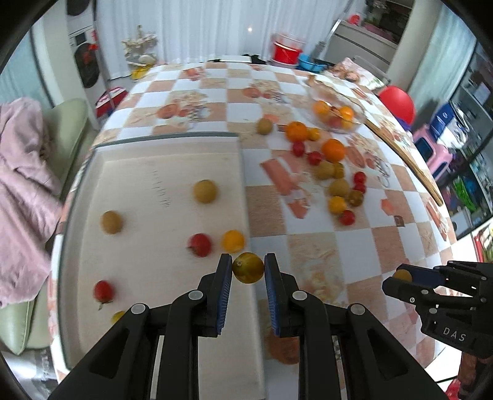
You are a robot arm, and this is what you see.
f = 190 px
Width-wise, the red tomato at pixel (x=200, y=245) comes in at 0.022 m.
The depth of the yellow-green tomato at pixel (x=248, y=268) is 0.116 m.
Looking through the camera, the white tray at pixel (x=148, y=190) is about 0.208 m away.
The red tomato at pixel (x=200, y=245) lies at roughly 0.169 m from the camera.
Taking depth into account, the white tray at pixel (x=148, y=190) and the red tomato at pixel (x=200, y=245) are 0.104 m apart.
